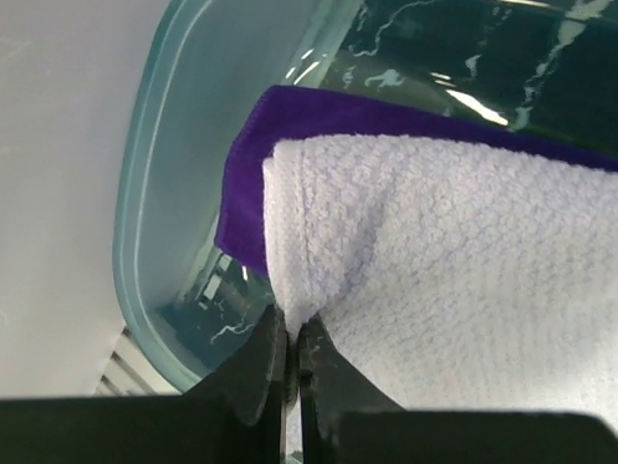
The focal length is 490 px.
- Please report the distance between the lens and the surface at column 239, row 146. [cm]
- 29.5cm.
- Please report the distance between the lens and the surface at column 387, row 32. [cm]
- 28.8cm.
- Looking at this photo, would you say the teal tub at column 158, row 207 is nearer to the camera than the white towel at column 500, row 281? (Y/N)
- N.
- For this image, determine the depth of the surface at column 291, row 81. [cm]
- 30.6cm.
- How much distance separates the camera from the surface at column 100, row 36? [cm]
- 23.5cm.
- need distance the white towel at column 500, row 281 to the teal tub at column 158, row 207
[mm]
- 210mm.
